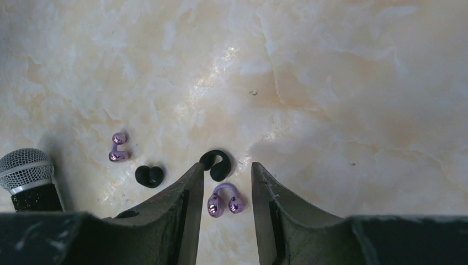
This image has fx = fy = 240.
Which way should I push the microphone to get it closer to the earbud near (119,157): left or right, from the camera's view?
=> right
For a vector drawn from the microphone to the earbud near (119,157) in image coordinates, does its horizontal component point left or right?
=> right
